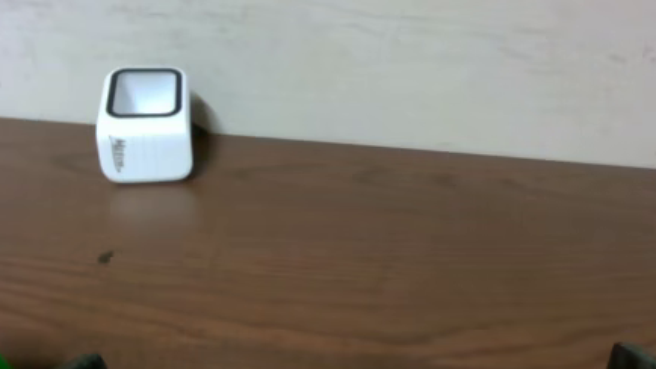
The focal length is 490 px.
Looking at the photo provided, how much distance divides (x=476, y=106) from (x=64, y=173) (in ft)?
1.493

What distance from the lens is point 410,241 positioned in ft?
1.410

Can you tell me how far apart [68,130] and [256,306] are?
396 mm

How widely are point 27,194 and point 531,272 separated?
0.464m

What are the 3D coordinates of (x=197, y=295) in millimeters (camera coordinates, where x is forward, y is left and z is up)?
(358, 95, -81)

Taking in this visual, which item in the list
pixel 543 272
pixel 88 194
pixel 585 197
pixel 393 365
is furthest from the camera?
pixel 585 197

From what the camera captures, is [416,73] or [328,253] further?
[416,73]

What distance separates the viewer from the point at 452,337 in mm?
329

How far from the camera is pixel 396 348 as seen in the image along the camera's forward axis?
31.9 cm

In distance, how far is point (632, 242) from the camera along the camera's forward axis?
0.442 metres

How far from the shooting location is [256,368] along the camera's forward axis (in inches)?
11.86

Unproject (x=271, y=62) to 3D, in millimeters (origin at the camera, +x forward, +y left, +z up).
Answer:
(572, 64, 138)

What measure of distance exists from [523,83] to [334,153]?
0.230 metres

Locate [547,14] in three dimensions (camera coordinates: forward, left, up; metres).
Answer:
(0.519, -0.233, 0.180)

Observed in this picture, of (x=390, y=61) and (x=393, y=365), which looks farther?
(x=390, y=61)

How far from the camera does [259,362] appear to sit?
30.5cm

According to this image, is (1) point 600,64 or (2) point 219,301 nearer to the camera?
(2) point 219,301

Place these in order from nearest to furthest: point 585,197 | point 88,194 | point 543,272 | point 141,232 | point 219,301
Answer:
1. point 219,301
2. point 543,272
3. point 141,232
4. point 88,194
5. point 585,197

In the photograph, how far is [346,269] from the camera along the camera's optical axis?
1.283ft

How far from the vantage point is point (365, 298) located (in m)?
0.362

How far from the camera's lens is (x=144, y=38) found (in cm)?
57.4

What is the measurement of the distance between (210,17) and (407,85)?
0.759 ft

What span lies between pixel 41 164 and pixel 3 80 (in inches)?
6.44
